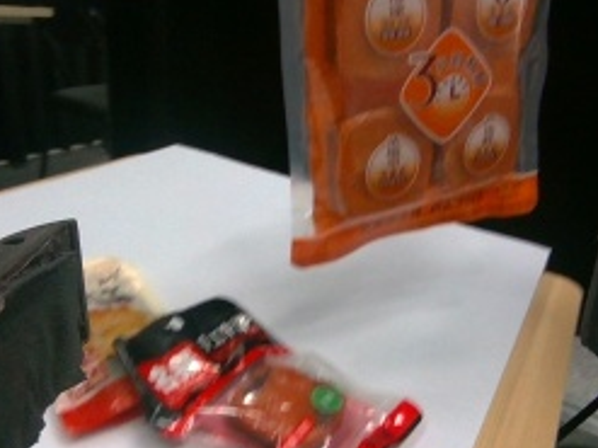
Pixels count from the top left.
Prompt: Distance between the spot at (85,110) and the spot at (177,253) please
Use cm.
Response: It comes to 148.2 centimeters.

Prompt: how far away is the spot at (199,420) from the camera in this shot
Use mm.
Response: 265 millimeters.

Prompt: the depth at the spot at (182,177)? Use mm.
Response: Looks like 640 millimeters.

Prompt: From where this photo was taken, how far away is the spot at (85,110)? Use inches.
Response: That's 68.9 inches.

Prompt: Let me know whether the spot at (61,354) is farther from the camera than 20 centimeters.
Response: no

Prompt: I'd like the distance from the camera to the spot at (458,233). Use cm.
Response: 56.6 centimeters from the camera.

